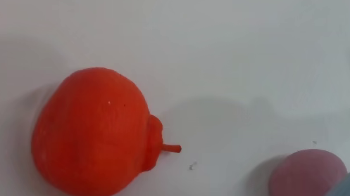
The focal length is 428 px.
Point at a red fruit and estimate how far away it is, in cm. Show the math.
Location: (92, 132)
Opposite edges: (40, 173), (144, 99)
Size in pixels = √((144 − 40)² + (173 − 99)²) = 128 px
Actual size ≈ 7.9 cm
Depth = focal length × actual size / size in pixels = 428 × 7.9 / 128 = 26.4 cm
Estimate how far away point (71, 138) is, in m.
0.250
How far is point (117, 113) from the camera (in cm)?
25.4
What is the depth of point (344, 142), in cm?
38.4
